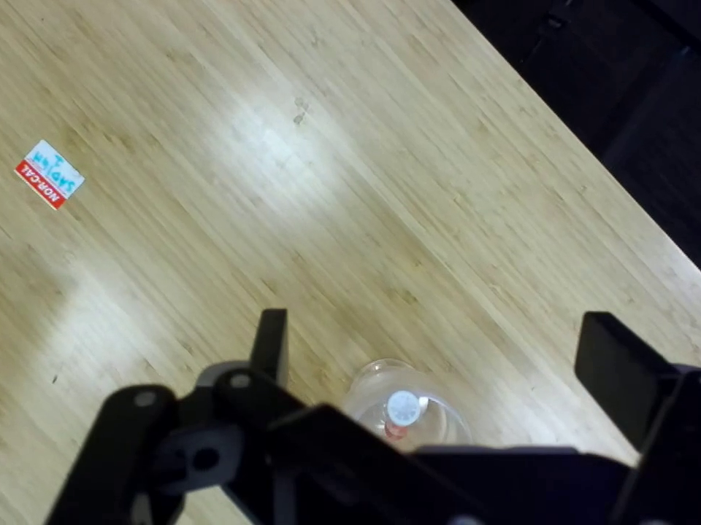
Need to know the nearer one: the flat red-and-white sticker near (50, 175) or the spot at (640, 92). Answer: the flat red-and-white sticker near (50, 175)
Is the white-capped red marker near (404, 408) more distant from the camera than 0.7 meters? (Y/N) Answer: N
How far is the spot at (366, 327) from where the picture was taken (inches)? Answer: around 17.8 inches
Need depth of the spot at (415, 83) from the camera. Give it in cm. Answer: around 45.0 centimeters
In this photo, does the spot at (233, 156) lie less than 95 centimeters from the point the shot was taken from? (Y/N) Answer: Y
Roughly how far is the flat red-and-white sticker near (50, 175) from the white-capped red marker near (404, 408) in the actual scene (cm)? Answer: around 36.0 centimeters
